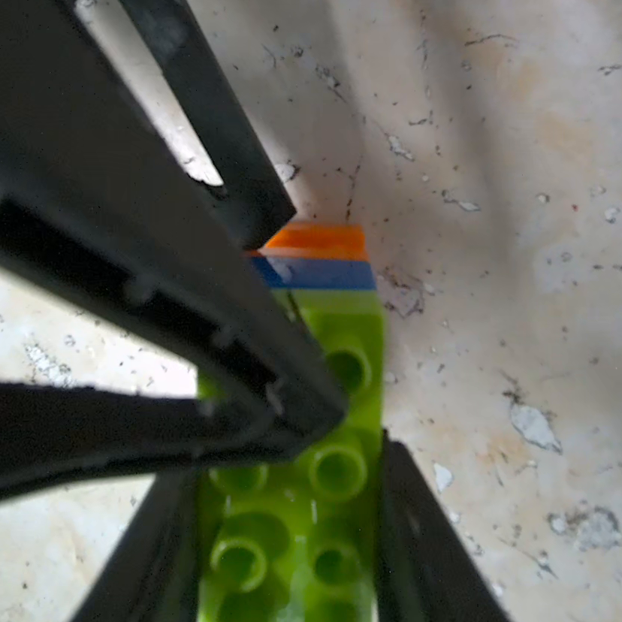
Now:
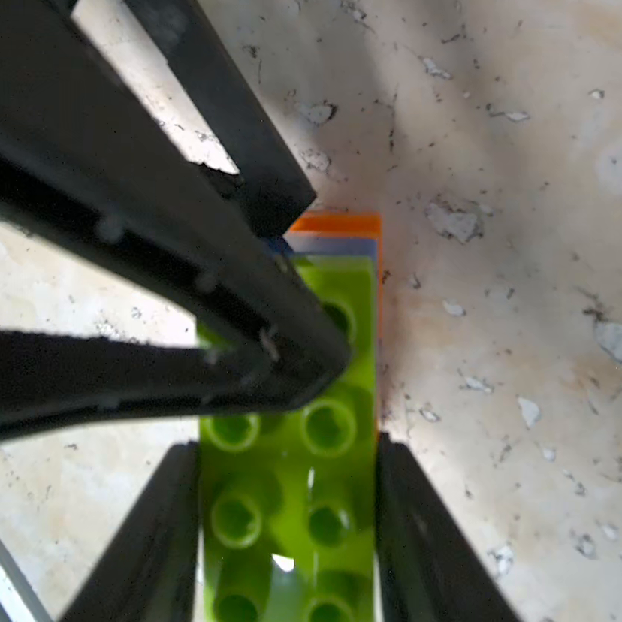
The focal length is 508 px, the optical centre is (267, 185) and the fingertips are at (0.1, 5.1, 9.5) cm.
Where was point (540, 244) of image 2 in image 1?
[473, 327]
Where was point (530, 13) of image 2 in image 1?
[494, 112]
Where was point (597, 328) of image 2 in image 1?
[513, 409]
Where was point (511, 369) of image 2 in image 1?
[431, 437]
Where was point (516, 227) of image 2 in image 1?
[454, 308]
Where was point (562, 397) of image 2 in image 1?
[473, 466]
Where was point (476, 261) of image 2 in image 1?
[413, 334]
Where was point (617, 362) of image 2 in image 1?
[526, 441]
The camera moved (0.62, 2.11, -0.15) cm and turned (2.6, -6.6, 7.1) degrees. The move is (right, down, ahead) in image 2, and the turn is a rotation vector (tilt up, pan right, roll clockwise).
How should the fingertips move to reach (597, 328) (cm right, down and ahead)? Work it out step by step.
Match in image 1: (513, 409)
Lens distortion: small, but non-square pixels can throw off triangulation
Estimated depth ≈ 13.8 cm
Right of the camera ≈ 8.9 cm
Down from the camera ≈ 3.6 cm
From the fingertips = (right, down, depth) - fingertips = (8.9, 3.6, 13.8) - (0.1, 5.1, 9.5) = (8.8, -1.5, 4.3) cm
Between the fingers? no
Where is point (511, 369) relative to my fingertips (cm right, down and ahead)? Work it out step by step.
Match in image 1: (431, 437)
Lens distortion: small, but non-square pixels can throw off triangulation
Estimated depth ≈ 14.4 cm
Right of the camera ≈ 6.9 cm
Down from the camera ≈ 4.9 cm
From the fingertips = (right, down, depth) - fingertips = (6.9, 4.9, 14.4) - (0.1, 5.1, 9.5) = (6.8, -0.2, 4.9) cm
Between the fingers? no
